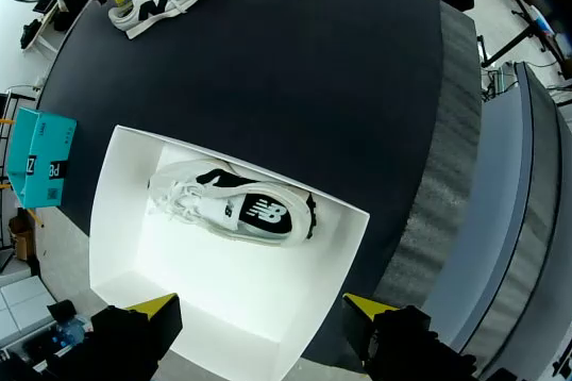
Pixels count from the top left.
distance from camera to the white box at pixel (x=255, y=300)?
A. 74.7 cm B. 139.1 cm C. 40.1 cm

C

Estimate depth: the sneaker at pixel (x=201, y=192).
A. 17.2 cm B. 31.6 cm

B

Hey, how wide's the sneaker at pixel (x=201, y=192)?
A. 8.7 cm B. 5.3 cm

A

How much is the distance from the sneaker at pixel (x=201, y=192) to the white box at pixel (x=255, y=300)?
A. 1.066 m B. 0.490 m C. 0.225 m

C

